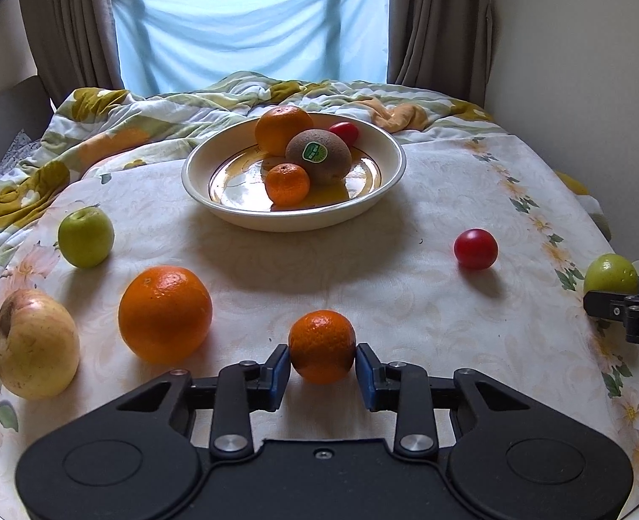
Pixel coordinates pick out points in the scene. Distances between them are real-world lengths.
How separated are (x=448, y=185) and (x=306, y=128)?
0.497 ft

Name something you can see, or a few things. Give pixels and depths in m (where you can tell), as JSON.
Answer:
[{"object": "red tomato", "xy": [476, 248], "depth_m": 0.202}, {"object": "kiwi", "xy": [319, 154], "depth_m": 0.247}, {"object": "yellow apple", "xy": [32, 351]}, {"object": "cream bowl", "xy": [391, 179], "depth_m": 0.232}, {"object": "small green apple", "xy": [86, 236], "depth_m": 0.199}, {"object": "rumpled blanket", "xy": [155, 108], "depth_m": 0.762}]

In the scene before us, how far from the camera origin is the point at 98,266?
222 mm

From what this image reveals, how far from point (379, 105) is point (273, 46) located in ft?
2.513

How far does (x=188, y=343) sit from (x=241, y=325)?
0.038 m

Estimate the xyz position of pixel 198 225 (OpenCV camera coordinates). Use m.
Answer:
(-0.101, -0.029, 0.251)

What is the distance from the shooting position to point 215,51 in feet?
3.952

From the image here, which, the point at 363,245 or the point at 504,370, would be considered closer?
the point at 504,370

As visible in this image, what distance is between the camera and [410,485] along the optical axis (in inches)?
1.82

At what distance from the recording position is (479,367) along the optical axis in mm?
162

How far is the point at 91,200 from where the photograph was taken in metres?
0.298

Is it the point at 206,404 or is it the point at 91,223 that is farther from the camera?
the point at 91,223

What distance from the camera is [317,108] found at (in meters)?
0.903

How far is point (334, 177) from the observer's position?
0.253 m

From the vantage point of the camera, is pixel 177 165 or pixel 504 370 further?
pixel 177 165

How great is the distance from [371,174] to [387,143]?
0.130ft

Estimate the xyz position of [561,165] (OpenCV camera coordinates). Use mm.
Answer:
(759, -313, 748)

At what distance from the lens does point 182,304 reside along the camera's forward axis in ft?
0.502
